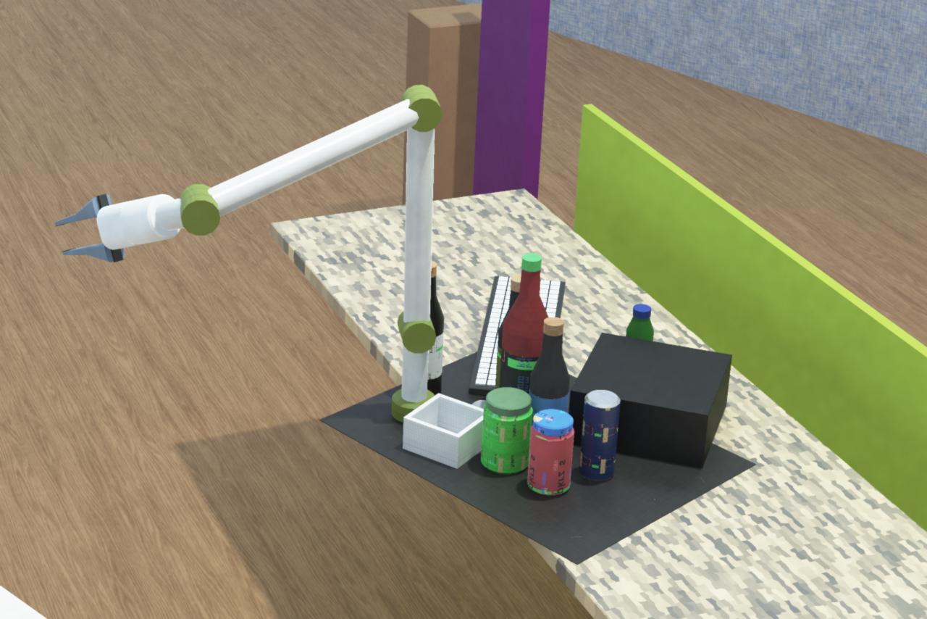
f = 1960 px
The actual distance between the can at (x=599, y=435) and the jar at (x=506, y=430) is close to 0.5 feet.
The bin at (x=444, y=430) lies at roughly 9.8 feet from the camera.
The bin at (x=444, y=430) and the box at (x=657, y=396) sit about 1.1 feet from each other.
